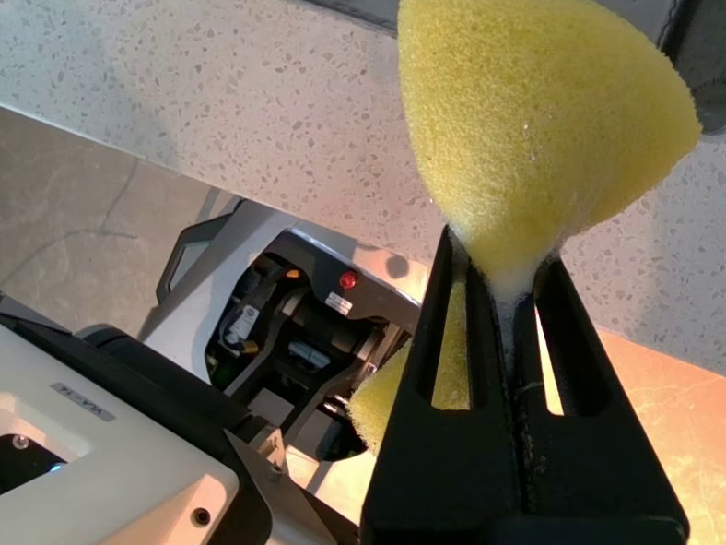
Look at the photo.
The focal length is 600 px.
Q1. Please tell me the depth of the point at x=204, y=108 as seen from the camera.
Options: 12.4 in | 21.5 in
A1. 12.4 in

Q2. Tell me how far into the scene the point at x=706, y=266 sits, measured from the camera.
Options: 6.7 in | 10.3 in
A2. 10.3 in

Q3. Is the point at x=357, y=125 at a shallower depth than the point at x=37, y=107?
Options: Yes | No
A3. Yes

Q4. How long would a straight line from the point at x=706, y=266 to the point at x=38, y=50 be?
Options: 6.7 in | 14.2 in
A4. 14.2 in

